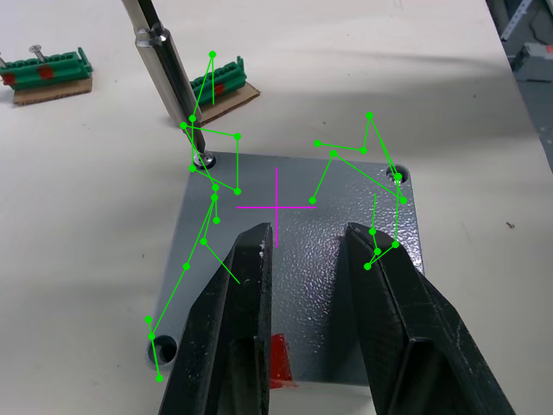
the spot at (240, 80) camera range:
20.7cm.
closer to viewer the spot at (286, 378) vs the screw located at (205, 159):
The spot at (286, 378).
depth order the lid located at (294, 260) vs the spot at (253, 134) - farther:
The spot at (253, 134).
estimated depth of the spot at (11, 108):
20.3cm.
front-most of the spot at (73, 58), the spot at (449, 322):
The spot at (449, 322).
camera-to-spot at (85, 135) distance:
19.3cm.
